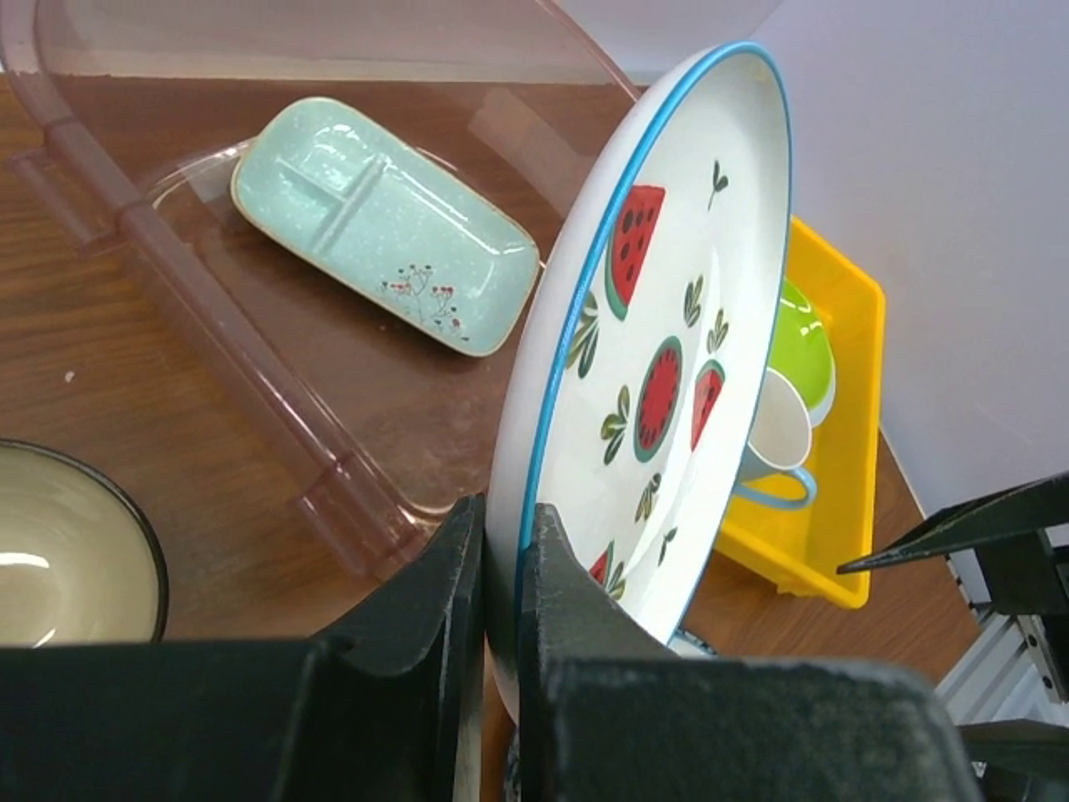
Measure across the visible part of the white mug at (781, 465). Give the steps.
Physical span ≈ 9.2 cm
Edges: (771, 505), (800, 397)
Span in pixels = √((800 - 771)² + (505 - 397)²) = 112 px
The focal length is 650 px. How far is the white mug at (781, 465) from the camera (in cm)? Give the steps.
Distance from the camera = focal length · physical span / span in pixels = 650 · 9.2 / 112 = 53.4 cm
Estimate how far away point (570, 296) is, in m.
0.112
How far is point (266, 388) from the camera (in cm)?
26.7
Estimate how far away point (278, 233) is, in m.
0.435
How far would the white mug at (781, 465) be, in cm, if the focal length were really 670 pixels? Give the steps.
Distance from the camera = focal length · physical span / span in pixels = 670 · 9.2 / 112 = 55.0 cm
